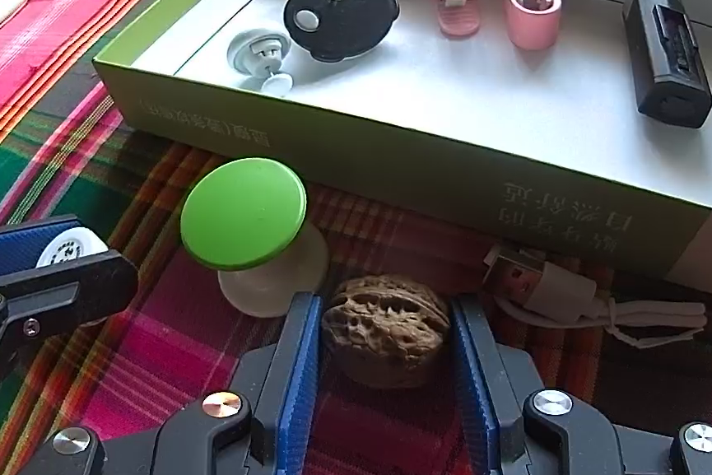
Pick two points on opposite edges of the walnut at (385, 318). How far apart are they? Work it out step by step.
Actual size ≈ 2.7 cm
Edge pixels: (381, 390), (388, 275)
Size in pixels = sqrt((388 - 381)^2 + (390 - 275)^2) = 115 px
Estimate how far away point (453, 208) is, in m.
0.139
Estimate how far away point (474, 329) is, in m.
0.101
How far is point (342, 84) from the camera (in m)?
0.191
